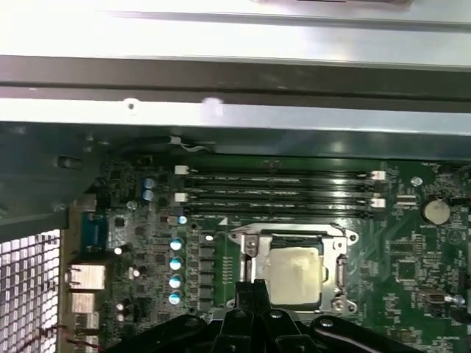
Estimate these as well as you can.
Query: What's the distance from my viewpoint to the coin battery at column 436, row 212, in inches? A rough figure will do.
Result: 9
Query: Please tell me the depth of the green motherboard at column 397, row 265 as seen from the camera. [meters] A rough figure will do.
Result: 0.23
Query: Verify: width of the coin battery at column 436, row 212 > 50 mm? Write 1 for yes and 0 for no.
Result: 0
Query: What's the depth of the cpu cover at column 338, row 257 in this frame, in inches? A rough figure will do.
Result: 9
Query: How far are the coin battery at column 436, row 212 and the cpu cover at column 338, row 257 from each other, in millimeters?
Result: 86
